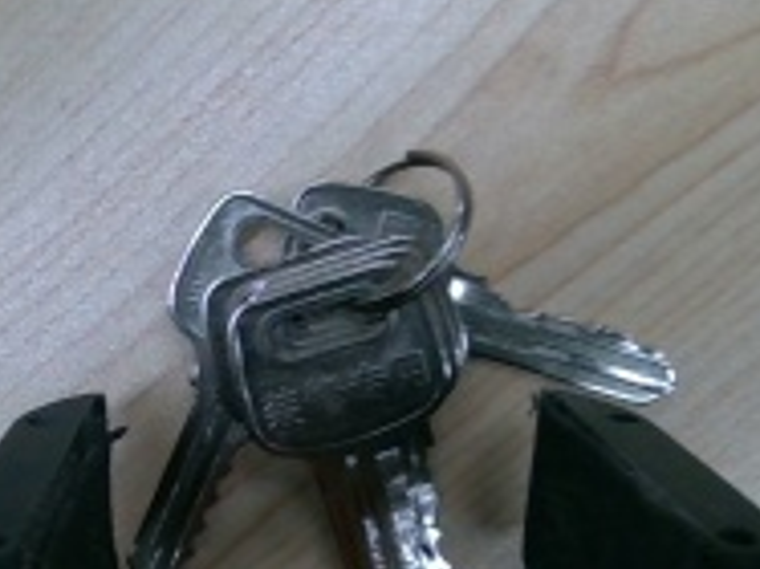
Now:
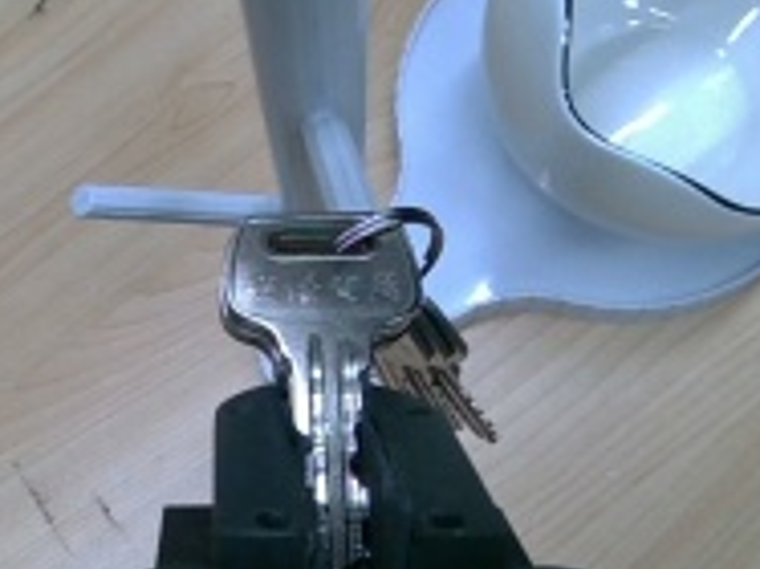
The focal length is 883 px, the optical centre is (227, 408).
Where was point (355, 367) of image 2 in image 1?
moved
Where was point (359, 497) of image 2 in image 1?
moved
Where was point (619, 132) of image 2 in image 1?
out of view
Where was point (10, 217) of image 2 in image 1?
out of view
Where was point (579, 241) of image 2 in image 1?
out of view
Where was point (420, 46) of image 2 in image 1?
out of view
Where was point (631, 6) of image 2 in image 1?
out of view
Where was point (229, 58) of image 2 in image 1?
out of view
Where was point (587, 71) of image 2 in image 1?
out of view
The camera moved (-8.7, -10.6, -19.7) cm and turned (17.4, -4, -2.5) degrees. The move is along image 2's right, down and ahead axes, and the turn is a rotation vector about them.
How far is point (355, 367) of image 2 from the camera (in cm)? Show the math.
Same point in image 1: it moved, so can't triangulate
Estimated depth ≈ 11.6 cm
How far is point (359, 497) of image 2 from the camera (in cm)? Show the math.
Same point in image 1: it moved, so can't triangulate
Estimated depth ≈ 10.1 cm
